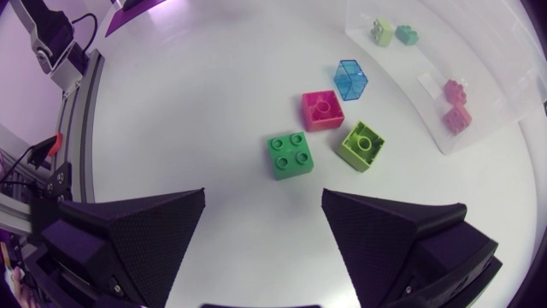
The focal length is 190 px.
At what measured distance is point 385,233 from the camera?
50 millimetres

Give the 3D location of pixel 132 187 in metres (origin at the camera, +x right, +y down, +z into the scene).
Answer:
(-0.144, 0.047, 0.171)

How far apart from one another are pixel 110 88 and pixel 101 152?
0.123m

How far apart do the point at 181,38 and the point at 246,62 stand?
5.71 inches

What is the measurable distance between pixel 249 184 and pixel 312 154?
0.062 m

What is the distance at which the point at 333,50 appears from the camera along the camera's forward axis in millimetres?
227

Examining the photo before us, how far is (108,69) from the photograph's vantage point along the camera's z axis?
0.266 metres

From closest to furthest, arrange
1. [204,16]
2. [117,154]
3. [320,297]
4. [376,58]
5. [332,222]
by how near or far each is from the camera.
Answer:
[332,222] < [320,297] < [117,154] < [376,58] < [204,16]

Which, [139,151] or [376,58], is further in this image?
[376,58]

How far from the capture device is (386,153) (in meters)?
0.167

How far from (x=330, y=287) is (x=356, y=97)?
0.188 metres

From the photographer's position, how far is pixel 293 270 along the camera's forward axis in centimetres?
13.4

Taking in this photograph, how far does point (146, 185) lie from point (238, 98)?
0.135 m

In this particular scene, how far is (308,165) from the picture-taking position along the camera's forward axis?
151mm

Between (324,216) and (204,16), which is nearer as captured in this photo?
(324,216)

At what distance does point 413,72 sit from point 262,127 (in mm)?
230

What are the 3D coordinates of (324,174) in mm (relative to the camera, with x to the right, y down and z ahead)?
(52, 27, 164)

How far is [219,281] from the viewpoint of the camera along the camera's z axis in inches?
5.21

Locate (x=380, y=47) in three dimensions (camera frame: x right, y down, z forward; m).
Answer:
(0.169, -0.142, 0.224)

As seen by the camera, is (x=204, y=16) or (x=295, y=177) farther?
(x=204, y=16)

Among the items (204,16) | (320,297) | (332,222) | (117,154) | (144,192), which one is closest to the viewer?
(332,222)

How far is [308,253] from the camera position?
13.9cm

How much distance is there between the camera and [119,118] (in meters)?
0.211
